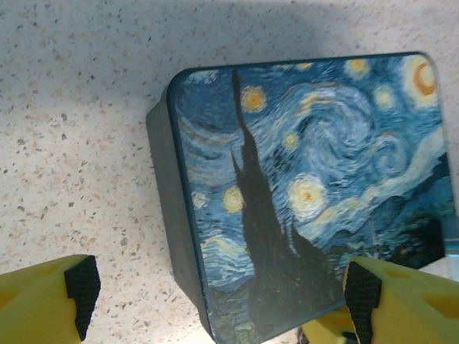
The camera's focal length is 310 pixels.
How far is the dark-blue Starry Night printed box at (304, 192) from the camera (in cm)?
15.5
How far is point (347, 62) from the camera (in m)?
0.167
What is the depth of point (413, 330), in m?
0.062
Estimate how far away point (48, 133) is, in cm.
17.9
